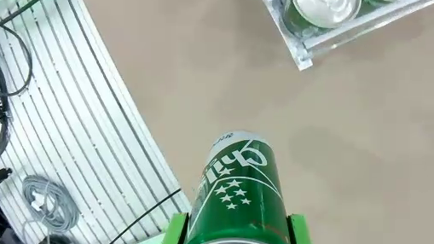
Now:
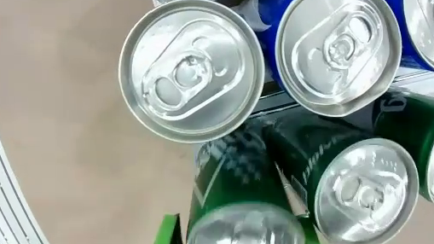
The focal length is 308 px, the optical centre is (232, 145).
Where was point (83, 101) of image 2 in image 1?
[185, 17]
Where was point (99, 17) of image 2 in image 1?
out of view
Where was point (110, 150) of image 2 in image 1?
[210, 48]
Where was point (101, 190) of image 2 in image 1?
[204, 84]
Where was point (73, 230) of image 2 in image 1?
[181, 130]
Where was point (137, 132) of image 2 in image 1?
[229, 30]
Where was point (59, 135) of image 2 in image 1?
[167, 47]
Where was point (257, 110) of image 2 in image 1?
out of view
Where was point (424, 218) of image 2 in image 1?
out of view
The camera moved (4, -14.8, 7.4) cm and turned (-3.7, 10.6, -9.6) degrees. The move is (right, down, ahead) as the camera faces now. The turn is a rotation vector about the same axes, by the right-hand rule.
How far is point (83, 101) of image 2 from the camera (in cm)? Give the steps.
Same point in image 1: (185, 17)
Lens distortion: too large to triangulate
Estimated depth ≈ 24.5 cm
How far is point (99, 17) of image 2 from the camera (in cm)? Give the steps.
Same point in image 1: out of view, so can't triangulate
Estimated depth ≈ 22.4 cm
